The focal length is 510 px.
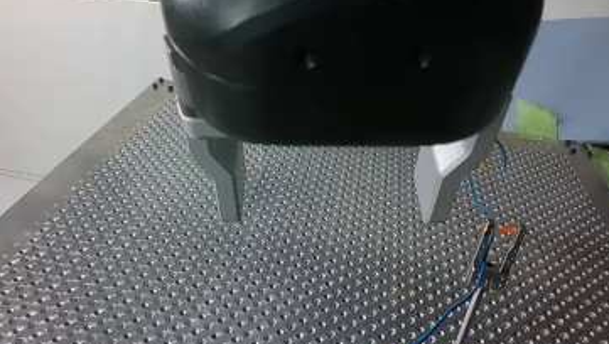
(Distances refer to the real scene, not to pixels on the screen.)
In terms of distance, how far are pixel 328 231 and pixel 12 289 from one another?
35.7 cm

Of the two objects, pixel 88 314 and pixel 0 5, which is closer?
pixel 88 314

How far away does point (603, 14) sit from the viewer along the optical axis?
1.348 metres

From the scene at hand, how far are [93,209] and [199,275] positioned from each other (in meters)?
0.183

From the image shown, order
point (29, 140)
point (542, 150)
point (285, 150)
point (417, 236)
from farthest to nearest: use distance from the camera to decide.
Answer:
1. point (29, 140)
2. point (542, 150)
3. point (285, 150)
4. point (417, 236)

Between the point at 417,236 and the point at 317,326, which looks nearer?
the point at 317,326

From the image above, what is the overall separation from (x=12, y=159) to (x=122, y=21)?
0.714 meters

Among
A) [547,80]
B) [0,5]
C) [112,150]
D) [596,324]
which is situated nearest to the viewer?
[596,324]

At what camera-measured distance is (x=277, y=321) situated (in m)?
0.516

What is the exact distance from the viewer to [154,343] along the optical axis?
479 millimetres

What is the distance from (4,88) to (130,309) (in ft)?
4.802

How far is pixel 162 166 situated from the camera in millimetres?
743

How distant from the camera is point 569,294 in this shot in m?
0.597

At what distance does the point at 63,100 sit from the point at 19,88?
146mm

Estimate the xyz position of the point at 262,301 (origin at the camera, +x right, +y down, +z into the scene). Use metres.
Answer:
(-0.045, 0.136, 0.538)

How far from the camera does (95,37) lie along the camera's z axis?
5.035ft

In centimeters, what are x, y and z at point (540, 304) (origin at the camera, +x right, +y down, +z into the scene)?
(26.4, 14.8, 57.7)

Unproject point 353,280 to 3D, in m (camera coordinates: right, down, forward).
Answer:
(0.055, 0.123, 0.579)

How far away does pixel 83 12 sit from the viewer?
4.915 ft

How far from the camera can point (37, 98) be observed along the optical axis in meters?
1.669

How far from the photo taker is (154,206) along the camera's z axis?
0.659 m

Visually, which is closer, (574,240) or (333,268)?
(333,268)

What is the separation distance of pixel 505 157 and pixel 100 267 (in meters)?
0.637
